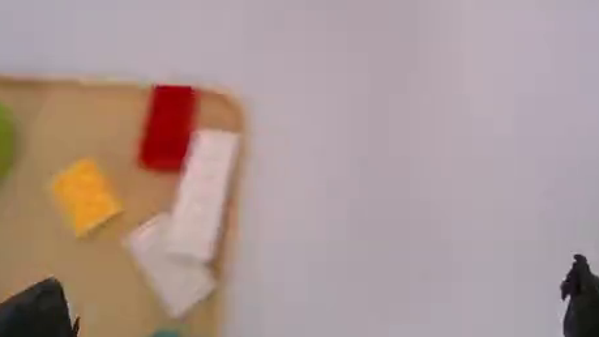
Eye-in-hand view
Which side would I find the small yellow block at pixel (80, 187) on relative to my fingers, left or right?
left

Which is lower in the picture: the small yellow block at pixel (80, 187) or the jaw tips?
The jaw tips

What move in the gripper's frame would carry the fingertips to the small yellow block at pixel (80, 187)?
Left 16.4 cm, down 12.3 cm, forward 22.4 cm

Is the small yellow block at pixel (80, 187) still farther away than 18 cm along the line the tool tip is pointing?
Yep

